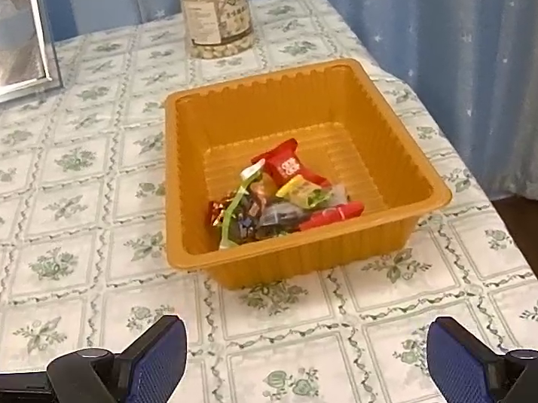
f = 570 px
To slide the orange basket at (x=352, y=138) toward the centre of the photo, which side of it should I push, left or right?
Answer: Right
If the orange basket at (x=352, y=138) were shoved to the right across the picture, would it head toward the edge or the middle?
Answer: The edge
